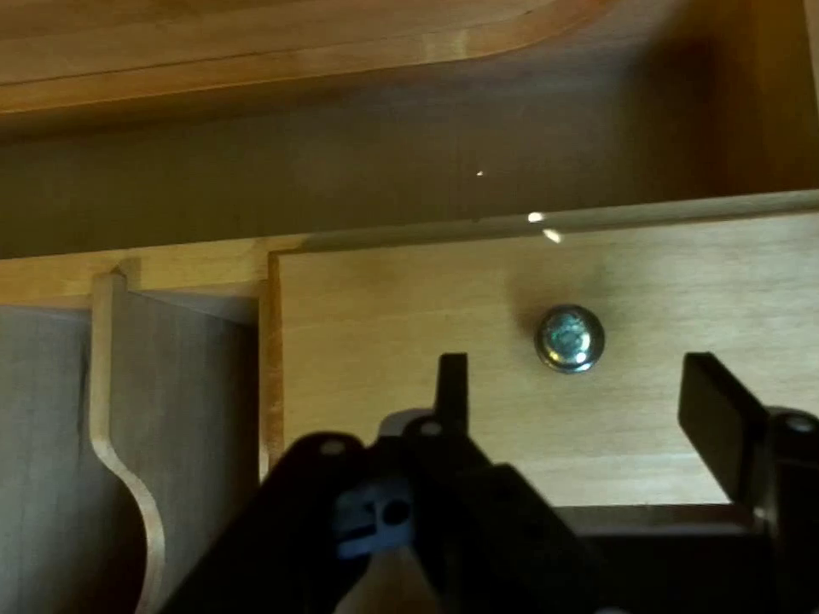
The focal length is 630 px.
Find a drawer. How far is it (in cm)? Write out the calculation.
Pixel: (437, 308)
Opposite edges: (576, 233), (598, 503)
Apparent size = √((598 − 576)² + (503 − 233)²) = 271 px
True size ≈ 9.2 cm
Distance = focal length × true size / apparent size = 630 × 9.2 / 271 = 21.4 cm
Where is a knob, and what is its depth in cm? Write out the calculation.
Pixel: (570, 339)
Opposite edges: (534, 339), (605, 339)
Apparent size = 605 − 534 = 71 px
True size ≈ 2.2 cm
Distance = focal length × true size / apparent size = 630 × 2.2 / 71 = 19.5 cm
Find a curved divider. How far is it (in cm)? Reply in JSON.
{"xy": [120, 444], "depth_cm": 24.1}
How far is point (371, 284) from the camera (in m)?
0.217
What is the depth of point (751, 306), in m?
0.205
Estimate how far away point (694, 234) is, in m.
0.209
